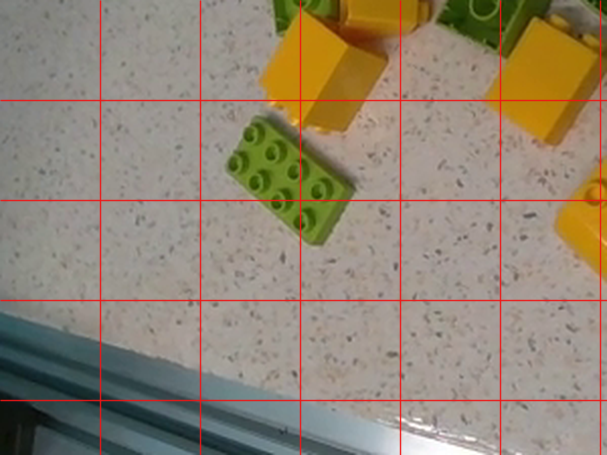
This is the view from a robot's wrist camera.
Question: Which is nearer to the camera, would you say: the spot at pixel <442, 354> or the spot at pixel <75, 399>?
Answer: I'd say the spot at pixel <442, 354>.

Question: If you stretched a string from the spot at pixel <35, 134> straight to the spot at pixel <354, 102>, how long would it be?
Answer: About 9.1 in, straight-line.

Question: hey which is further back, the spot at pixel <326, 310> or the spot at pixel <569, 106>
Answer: the spot at pixel <326, 310>

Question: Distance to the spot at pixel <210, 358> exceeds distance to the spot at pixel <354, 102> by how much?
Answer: by 2.2 in

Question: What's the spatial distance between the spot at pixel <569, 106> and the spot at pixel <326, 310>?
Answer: I get 5.7 in.

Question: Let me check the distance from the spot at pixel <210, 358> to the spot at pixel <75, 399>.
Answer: About 4.3 in, straight-line.

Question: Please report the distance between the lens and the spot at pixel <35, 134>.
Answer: The depth is 19.6 in.

